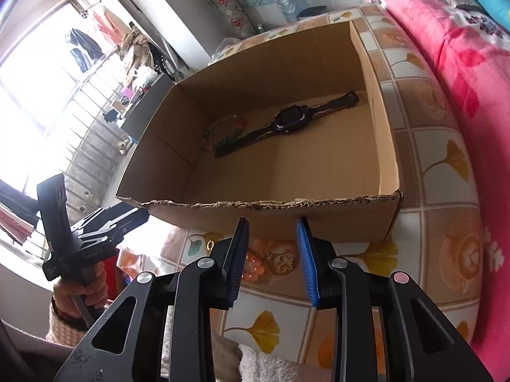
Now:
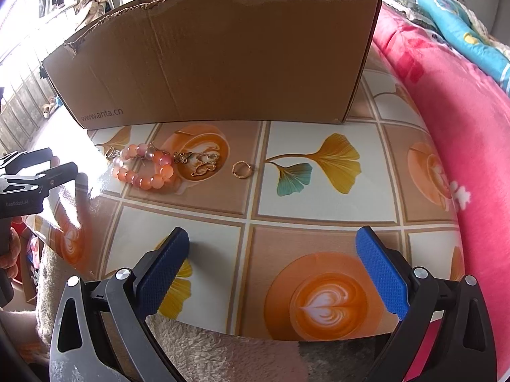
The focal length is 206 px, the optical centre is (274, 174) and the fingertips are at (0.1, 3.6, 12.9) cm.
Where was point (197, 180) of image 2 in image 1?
[281, 275]
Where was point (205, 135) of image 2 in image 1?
[282, 238]
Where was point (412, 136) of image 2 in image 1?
[452, 218]
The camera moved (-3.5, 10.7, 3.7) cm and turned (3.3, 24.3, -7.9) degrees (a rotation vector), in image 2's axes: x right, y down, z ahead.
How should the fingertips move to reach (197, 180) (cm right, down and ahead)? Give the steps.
In image 1: (281, 275)
Lens distortion: too large to triangulate
Depth by eye ≈ 13.5 cm
Right of the camera ≈ -5.3 cm
Down from the camera ≈ 0.4 cm
From the fingertips = (right, down, depth) − fingertips = (-5.3, 0.4, 13.5) − (0.1, 3.6, 12.9) = (-5.4, -3.2, 0.6) cm
Is that point where the fingertips would close? no
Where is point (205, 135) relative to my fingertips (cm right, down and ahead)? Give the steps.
In image 1: (282, 238)
Lens distortion: small
Without the rotation = (282, 238) rotated by (-3.3, -24.3, 7.9) degrees = (179, 252)
Disparity in y = 252 − 135 = 117 px
Pixels from centre = 252 − 174 = 78 px
Depth = (focal length × move down − pixels from centre × move ahead) / disparity = (206 × 10.7 − 78 × 3.7) / 117 = (2204.2 − 288.6) / 117 = 1915.6 / 117 = 16.4 cm
Right of the camera ≈ -5.7 cm
Down from the camera ≈ -3.3 cm
From the fingertips = (right, down, depth) − fingertips = (-5.7, -3.3, 16.4) − (0.1, 3.6, 12.9) = (-5.8, -6.9, 3.5) cm
Is that point where the fingertips would close? no
